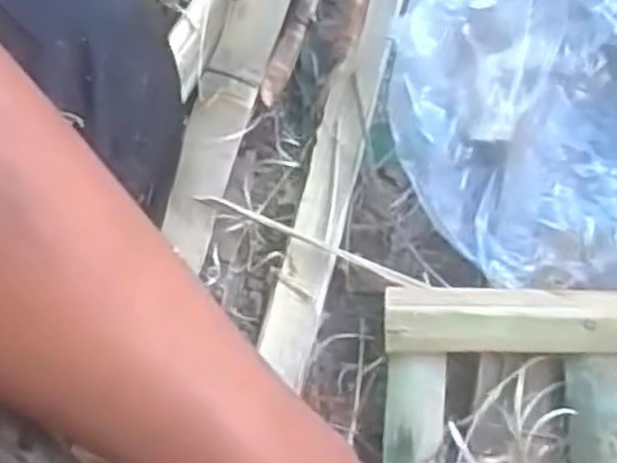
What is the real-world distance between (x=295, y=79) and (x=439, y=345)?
0.183 metres

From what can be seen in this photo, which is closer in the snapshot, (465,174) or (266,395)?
(266,395)

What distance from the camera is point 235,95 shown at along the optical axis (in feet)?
1.440

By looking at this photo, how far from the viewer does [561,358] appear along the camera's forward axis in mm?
375

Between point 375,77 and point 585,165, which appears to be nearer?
point 585,165

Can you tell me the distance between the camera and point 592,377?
0.363m

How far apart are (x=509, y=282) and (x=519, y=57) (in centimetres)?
12.5

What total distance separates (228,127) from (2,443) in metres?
0.203

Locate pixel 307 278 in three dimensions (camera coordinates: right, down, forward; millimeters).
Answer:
(0, 24, 409)

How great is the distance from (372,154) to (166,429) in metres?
0.232

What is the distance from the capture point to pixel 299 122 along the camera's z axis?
451 millimetres

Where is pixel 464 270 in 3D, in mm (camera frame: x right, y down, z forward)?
(84, 21, 419)

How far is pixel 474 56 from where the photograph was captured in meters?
0.400

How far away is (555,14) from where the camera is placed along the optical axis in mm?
413

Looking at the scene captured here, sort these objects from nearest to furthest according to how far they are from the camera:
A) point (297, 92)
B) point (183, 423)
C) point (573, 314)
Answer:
point (183, 423)
point (573, 314)
point (297, 92)

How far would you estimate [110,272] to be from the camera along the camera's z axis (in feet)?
0.761

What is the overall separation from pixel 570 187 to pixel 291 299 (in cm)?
15.4

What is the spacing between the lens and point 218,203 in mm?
416

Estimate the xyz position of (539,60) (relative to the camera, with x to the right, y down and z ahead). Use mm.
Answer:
(126, -94, 421)

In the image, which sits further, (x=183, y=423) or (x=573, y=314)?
(x=573, y=314)

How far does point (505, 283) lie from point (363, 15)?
0.178 meters

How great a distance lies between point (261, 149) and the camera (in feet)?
1.462

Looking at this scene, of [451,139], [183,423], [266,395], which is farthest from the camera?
[451,139]
